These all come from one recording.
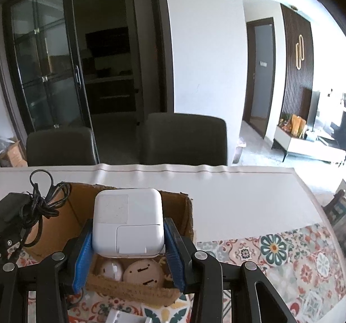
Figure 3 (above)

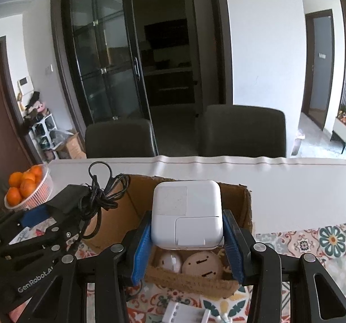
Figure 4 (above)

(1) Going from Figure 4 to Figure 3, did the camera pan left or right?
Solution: right
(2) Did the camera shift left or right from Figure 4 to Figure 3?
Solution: right
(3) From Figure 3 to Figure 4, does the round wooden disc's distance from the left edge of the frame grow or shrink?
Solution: grow
